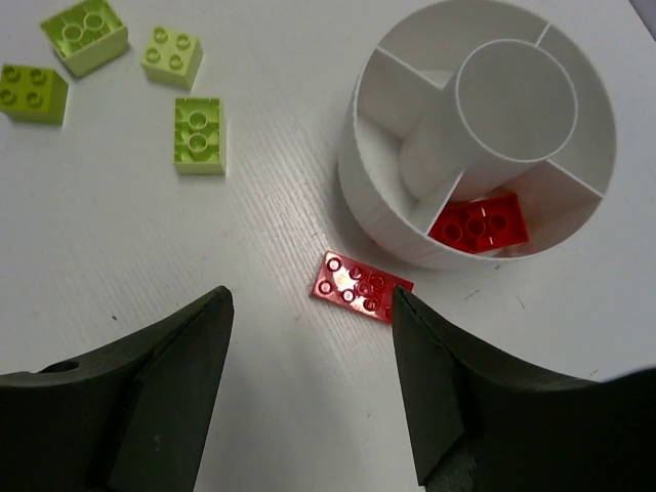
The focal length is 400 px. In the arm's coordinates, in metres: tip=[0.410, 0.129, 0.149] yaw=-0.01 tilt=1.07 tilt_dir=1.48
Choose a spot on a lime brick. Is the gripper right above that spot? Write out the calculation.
Lime brick: at (87, 35)
Where the gripper would land: (292, 309)
Offset right in the picture ≈ -0.146 m
Offset up in the picture ≈ 0.183 m
Picture right, in the arm's axes = (cos(yaw), sin(yaw)) = (cos(-0.01), sin(-0.01)) = (1.000, -0.010)
Picture up, in the arm's axes = (-sin(yaw), cos(yaw)) = (0.010, 1.000)
Move = offset right * picture right + offset up * picture up = -0.146 * (1.000, -0.010) + 0.183 * (0.010, 1.000) = (-0.144, 0.184) m
Target = tip + move = (0.410, 0.129) + (-0.144, 0.184) = (0.266, 0.313) m
Length of the move = sqrt((-0.144)^2 + 0.184^2) = 0.234 m
Lined up (within 0.02 m)? 0.234 >= 0.02, so no
